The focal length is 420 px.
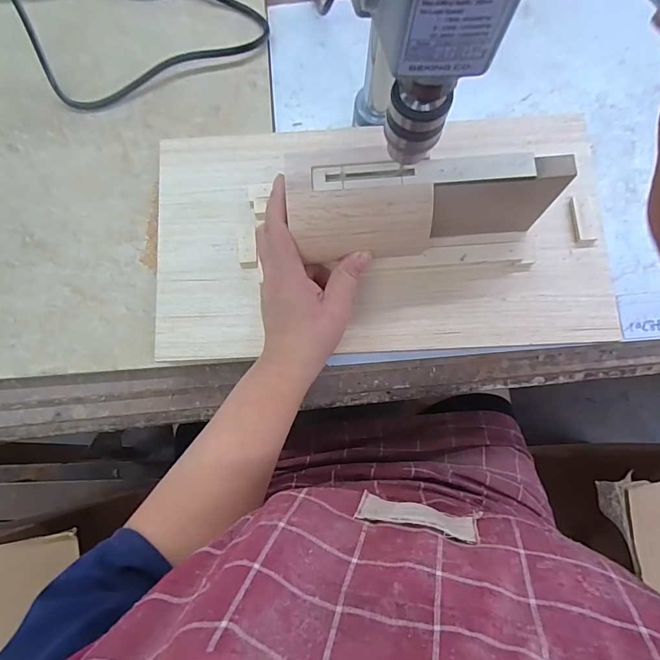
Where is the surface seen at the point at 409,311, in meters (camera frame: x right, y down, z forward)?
(0.067, -0.013, 0.366)

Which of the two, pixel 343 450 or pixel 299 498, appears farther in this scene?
pixel 343 450

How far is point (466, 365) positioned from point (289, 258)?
0.204 meters

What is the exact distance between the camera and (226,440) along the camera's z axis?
0.281 metres

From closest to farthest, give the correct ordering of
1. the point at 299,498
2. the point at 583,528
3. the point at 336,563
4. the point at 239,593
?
the point at 239,593 → the point at 336,563 → the point at 299,498 → the point at 583,528

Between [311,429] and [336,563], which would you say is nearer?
[336,563]

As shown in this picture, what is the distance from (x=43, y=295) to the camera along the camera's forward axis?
1.262 ft

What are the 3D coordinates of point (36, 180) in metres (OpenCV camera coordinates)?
(-0.290, -0.145, 0.414)

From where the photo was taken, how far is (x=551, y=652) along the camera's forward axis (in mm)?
149

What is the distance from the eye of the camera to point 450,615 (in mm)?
160

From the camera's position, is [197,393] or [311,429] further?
[311,429]

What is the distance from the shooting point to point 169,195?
388 millimetres

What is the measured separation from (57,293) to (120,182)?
0.412 ft

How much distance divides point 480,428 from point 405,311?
0.641 ft

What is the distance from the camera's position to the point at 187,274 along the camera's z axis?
37.0 cm

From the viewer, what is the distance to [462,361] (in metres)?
0.396

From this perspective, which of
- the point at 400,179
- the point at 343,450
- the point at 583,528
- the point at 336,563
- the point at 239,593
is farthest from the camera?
the point at 583,528

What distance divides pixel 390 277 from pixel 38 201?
0.350m

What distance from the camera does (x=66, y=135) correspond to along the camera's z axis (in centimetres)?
43.2

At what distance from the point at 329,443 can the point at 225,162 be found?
304 millimetres

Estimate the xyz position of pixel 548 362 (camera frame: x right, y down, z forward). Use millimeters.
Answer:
(203, 33, 403)

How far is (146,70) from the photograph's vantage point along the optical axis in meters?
0.447

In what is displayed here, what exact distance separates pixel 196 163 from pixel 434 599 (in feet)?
1.272
